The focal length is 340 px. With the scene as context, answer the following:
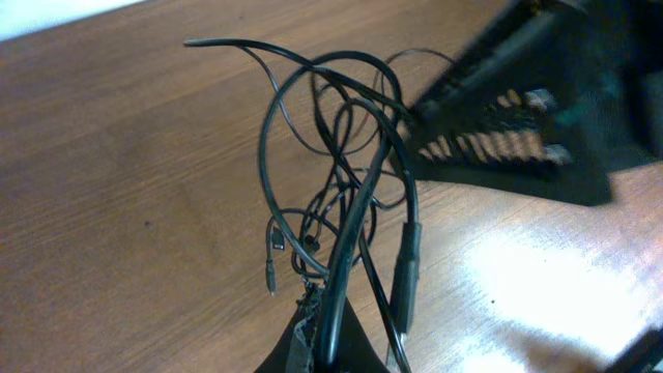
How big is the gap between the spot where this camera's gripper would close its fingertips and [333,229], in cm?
32.3

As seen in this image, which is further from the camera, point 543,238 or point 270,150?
point 543,238

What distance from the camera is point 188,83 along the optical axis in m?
0.43

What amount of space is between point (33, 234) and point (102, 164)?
0.323 feet

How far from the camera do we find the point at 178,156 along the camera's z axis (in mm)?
404

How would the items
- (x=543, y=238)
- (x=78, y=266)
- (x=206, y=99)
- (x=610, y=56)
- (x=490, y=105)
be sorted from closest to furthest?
(x=610, y=56), (x=490, y=105), (x=78, y=266), (x=206, y=99), (x=543, y=238)

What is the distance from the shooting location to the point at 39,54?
40.2 centimetres

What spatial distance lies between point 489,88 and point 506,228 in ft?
1.35

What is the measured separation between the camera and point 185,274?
0.38 meters

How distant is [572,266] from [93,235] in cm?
61.4

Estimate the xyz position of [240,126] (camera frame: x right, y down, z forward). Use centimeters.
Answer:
(-11.6, -7.6, 42.7)

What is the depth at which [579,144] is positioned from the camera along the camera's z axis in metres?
0.11

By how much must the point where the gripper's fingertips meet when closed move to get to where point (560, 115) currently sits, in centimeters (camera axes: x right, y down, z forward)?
(7.3, -5.6, 0.9)

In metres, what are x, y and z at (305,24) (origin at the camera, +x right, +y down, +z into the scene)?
(-0.039, -0.234, 0.482)

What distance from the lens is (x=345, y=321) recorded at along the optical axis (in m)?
0.07

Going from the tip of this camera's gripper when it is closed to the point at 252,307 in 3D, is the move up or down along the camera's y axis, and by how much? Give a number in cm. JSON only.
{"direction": "down", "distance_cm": 10.3}

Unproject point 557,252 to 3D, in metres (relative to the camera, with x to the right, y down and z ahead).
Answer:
(0.319, 0.093, 0.472)

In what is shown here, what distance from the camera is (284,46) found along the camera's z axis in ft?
1.53

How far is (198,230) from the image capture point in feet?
1.27

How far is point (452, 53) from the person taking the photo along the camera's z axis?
519 millimetres

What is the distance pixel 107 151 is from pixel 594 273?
0.66 m

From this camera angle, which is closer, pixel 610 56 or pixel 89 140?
pixel 610 56

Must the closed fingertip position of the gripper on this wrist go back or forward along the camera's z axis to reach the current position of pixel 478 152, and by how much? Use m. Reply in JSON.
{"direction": "forward", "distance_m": 0.039}

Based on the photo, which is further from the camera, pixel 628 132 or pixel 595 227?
pixel 595 227

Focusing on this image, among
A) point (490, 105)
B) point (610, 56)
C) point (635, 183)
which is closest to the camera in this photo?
point (610, 56)

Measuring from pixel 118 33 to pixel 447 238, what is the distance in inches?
19.76

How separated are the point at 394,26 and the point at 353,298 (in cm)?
39.9
